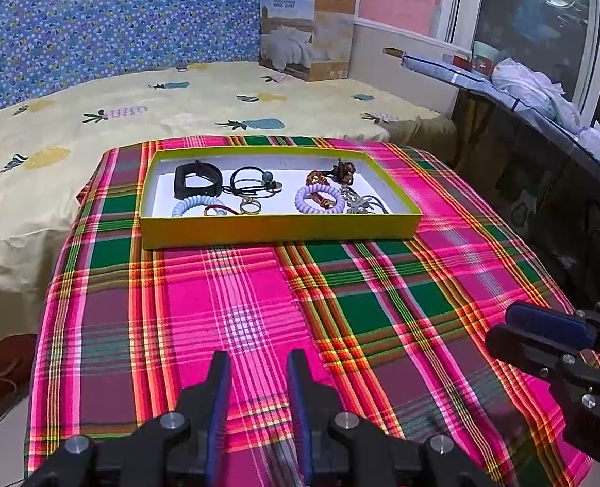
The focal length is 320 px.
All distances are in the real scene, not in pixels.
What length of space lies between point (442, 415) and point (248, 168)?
0.32 meters

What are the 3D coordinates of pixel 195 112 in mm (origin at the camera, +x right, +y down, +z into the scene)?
(-278, -373, 801)

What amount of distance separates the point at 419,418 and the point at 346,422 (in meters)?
0.14

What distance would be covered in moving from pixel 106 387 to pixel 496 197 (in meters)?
1.59

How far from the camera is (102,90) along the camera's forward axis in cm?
94.6

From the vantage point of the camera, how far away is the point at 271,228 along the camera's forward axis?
0.915ft

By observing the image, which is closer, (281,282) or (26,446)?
(26,446)

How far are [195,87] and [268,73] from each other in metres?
0.49

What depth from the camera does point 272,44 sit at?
1.43 m

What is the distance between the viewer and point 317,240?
0.31 meters

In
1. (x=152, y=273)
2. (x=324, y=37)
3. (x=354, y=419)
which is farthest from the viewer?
(x=324, y=37)

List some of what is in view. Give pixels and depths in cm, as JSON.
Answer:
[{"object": "jewelry", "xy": [256, 193], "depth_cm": 34.2}, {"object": "shallow yellow-green cardboard tray", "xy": [280, 227], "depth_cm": 28.0}, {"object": "plaid-covered bench", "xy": [242, 295], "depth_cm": 23.7}, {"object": "bed", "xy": [66, 130], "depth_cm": 64.9}]

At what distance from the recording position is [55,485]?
39 mm

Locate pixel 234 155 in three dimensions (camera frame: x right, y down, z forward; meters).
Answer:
(-0.079, -0.112, 0.383)

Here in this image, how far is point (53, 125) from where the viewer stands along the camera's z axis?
67.7 centimetres

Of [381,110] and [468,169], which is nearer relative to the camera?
[468,169]

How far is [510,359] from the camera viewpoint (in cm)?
12.6

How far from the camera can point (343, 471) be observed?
0.06 meters
